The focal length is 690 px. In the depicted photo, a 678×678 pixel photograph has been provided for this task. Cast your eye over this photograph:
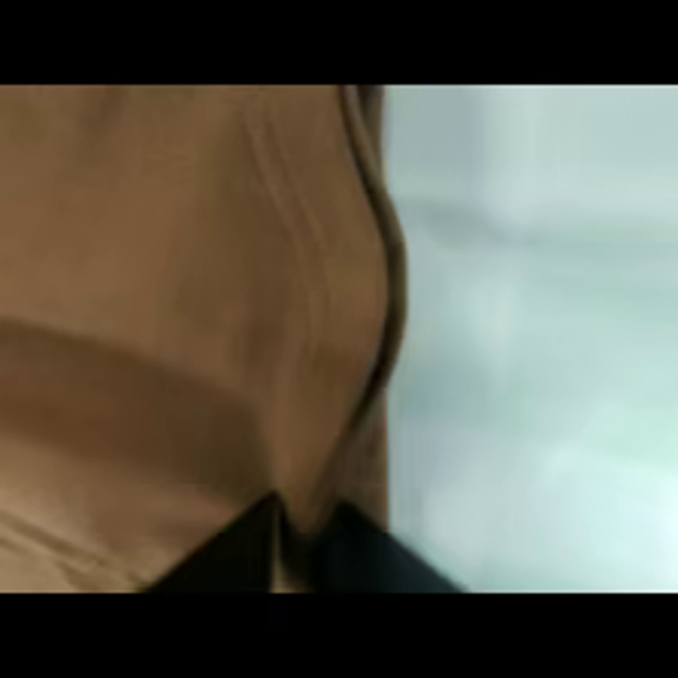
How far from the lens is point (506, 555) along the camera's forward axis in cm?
19.6

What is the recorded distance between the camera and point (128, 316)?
0.681 ft

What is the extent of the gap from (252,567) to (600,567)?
10.0cm

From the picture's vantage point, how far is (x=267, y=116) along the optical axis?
0.164 metres

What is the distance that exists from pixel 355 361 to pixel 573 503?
2.60 inches

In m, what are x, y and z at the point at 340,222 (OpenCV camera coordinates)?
(0.011, -0.038, 0.170)

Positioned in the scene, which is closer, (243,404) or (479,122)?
(479,122)

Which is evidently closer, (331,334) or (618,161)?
(618,161)

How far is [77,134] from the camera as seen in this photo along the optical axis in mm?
186

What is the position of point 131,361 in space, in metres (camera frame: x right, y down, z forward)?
(-0.050, -0.005, 0.213)

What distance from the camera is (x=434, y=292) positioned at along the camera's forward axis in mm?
160

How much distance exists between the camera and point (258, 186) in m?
0.174

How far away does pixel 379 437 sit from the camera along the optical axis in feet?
0.641

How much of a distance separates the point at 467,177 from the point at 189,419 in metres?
0.112

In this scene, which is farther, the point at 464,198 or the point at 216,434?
the point at 216,434

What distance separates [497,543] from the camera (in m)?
0.195

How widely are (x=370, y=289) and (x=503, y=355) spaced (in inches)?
1.43

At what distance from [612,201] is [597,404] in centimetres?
4.8

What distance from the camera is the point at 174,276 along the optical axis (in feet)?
0.644

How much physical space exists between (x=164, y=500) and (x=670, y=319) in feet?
0.515

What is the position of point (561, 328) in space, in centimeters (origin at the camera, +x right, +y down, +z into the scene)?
(5.9, -1.1, 15.3)
